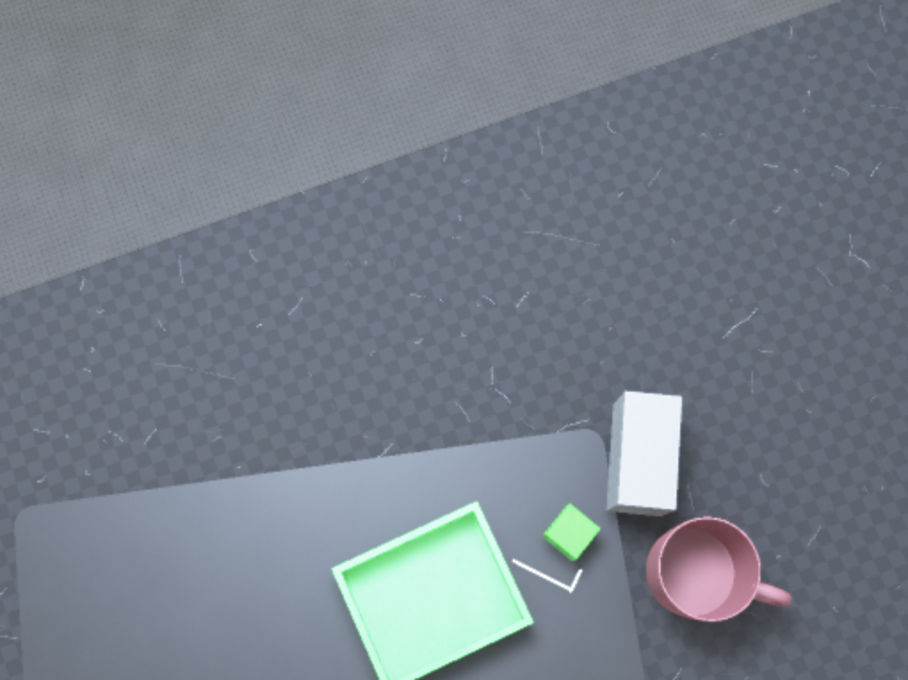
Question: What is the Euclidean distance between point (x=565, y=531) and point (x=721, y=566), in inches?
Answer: 5 inches.

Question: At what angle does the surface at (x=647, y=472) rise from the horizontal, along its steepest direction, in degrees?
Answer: 0°.

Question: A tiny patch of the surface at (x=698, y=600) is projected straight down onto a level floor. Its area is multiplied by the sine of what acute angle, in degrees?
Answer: 90°.

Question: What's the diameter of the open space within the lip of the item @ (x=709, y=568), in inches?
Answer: 3 inches.

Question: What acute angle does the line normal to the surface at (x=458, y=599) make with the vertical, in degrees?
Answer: 0°.

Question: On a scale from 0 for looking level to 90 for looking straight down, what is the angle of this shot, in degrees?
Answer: 77°.

